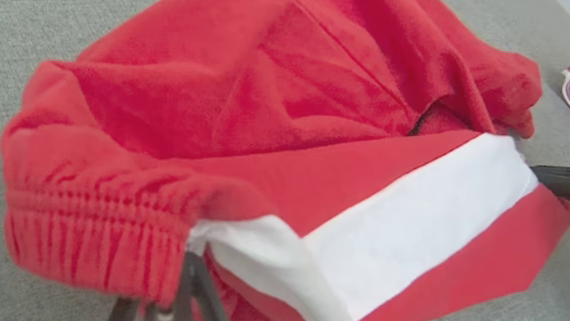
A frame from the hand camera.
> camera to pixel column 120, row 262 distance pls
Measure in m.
About 0.079 meters from the camera.
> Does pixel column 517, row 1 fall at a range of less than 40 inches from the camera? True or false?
true
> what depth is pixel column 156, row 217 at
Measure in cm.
Estimated at 8.1 centimeters.
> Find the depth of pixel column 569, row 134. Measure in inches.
It's 14.7 inches away.
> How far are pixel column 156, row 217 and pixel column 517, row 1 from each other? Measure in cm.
Best guess: 47.8 centimeters.
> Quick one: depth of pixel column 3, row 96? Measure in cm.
That's 15.5 centimeters.
